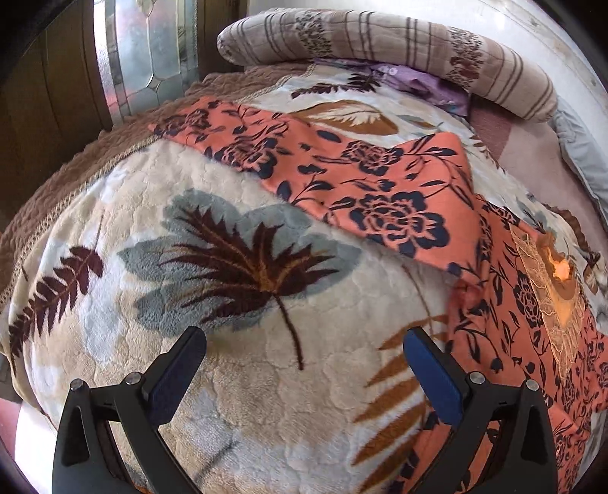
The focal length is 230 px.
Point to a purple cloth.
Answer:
[426,84]

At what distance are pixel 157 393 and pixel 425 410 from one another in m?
0.143

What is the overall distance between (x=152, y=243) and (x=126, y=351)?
0.250 ft

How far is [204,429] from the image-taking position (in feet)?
0.295

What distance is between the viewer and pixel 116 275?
12.2 centimetres

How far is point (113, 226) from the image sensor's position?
0.141 metres

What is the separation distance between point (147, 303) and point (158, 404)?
81 mm

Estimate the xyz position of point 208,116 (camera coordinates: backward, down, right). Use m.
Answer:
(-0.241, -0.187, -0.122)

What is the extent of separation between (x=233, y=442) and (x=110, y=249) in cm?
15.6

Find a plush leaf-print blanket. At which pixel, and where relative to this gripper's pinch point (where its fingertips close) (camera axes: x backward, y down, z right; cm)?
(236, 289), offset (-0.3, -1.8, -4.0)

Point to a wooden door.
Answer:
[49, 87]

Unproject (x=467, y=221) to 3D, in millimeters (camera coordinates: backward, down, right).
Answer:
(-132, -28, 115)

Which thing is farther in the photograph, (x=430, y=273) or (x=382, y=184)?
(x=382, y=184)

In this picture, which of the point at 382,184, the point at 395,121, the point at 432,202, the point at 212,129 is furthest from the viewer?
the point at 395,121

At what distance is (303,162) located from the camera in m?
0.202

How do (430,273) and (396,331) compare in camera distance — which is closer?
(396,331)

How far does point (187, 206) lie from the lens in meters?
0.162

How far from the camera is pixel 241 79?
317 millimetres

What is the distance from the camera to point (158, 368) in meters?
0.069

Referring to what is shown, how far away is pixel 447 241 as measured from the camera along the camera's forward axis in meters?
0.127
